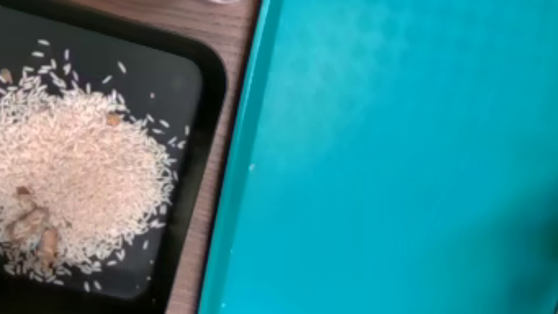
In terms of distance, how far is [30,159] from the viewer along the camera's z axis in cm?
31.7

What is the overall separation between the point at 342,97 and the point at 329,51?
1.25 inches

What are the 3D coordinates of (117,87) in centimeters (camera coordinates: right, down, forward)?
(-10.2, -4.4, 32.6)

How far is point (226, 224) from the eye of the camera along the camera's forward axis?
353mm

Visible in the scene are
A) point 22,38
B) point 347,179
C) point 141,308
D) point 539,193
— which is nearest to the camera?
point 22,38

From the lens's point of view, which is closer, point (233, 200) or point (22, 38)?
point (22, 38)

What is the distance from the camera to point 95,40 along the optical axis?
31.8cm

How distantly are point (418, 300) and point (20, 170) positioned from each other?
291 millimetres

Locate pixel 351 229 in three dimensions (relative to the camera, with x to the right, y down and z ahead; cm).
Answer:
(4.9, 5.1, 38.0)

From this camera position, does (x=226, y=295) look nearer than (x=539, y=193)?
Yes

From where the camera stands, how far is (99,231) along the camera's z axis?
13.16 inches

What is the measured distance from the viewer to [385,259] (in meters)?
0.390

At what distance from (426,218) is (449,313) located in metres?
0.076

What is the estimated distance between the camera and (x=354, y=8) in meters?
0.358

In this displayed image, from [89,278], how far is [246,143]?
0.137 metres

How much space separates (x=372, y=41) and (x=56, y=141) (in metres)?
0.216

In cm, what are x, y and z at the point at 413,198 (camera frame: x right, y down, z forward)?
(9.3, 2.9, 38.8)

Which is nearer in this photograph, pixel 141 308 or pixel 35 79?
pixel 35 79

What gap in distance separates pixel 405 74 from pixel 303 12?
82 millimetres

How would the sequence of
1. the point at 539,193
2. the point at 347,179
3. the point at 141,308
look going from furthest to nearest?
the point at 539,193, the point at 347,179, the point at 141,308

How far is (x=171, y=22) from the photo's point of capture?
332 millimetres

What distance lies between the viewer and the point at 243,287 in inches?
14.48

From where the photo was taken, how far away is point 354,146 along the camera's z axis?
0.372m
